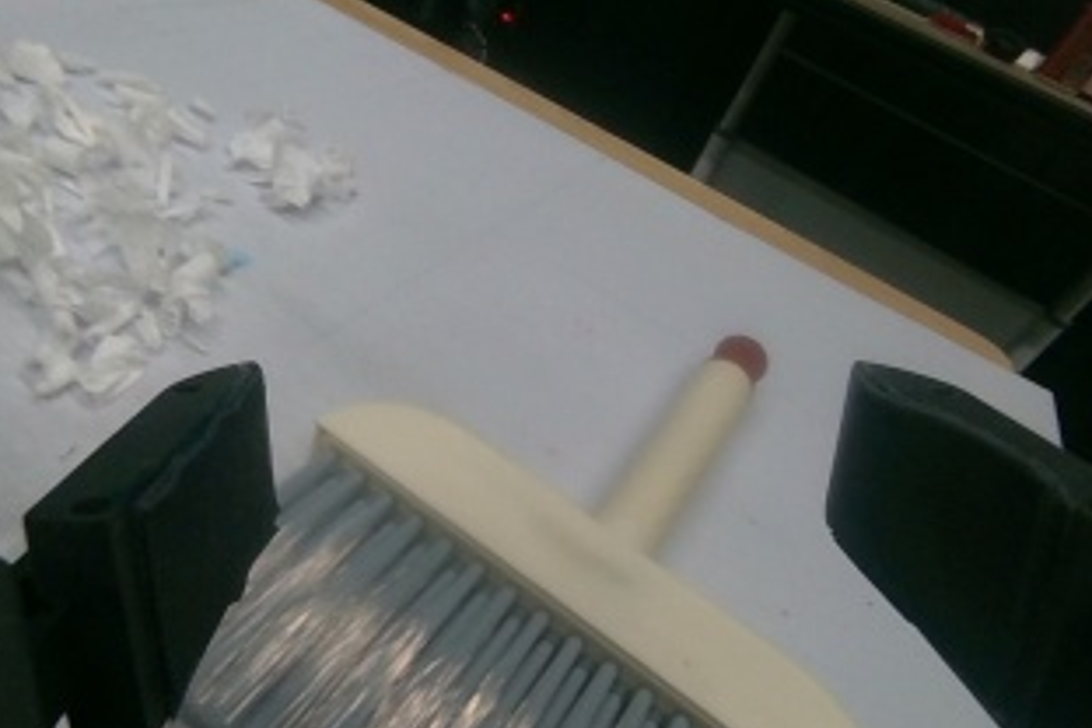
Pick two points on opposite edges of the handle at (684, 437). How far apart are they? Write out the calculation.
Actual size ≈ 2.1 cm
Endpoints: (663, 423), (712, 457)
Size in the image = √((712 - 663)² + (457 - 423)²) = 60 px
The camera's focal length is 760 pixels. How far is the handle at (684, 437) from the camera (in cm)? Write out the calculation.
Distance = focal length × actual size / size in the image = 760 × 2.1 / 60 = 26.6 cm
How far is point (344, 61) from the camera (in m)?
0.448
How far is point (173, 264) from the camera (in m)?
0.261
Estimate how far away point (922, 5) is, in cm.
123.8
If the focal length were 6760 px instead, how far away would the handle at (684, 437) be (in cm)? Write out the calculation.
Distance = focal length × actual size / size in the image = 6760 × 2.1 / 60 = 236.6 cm
